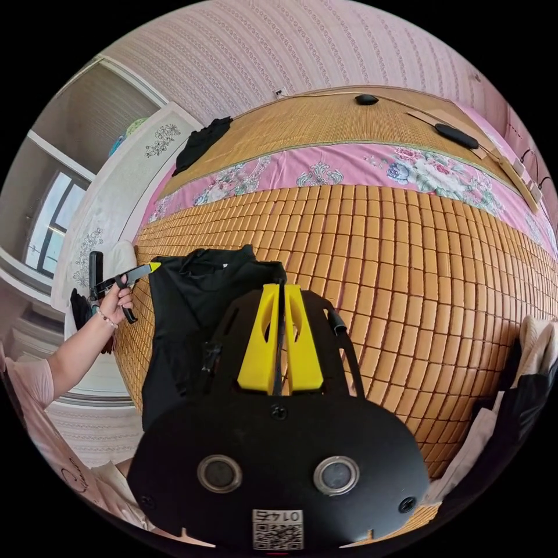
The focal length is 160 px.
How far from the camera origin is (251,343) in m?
0.073

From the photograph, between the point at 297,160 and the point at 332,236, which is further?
the point at 297,160

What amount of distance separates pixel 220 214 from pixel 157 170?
115.6 cm

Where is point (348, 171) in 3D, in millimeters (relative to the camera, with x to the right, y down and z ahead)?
(151, -249, 291)

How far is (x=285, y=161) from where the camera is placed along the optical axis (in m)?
0.385

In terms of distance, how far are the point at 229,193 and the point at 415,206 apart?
19.13 inches

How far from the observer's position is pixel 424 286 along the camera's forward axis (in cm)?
18.1

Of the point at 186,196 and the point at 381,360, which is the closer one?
the point at 381,360

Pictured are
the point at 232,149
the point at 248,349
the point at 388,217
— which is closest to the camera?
the point at 248,349

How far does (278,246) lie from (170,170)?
1.386m

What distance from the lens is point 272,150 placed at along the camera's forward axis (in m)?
0.439

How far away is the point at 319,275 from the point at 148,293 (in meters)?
0.615

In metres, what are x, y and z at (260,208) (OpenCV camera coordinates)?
(-0.046, -0.178, 0.358)

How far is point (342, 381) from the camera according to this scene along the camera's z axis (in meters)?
0.057

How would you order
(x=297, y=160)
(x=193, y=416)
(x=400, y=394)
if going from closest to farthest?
(x=193, y=416), (x=400, y=394), (x=297, y=160)

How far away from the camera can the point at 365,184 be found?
264mm

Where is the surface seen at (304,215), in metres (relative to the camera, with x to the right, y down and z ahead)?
(0.049, -0.136, 0.301)

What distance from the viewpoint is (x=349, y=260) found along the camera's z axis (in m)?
0.241

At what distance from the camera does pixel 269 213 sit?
34.2 cm

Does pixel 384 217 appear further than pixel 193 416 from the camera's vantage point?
Yes

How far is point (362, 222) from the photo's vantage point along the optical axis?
0.248m

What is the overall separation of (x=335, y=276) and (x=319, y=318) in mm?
172

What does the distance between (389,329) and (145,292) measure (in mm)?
764
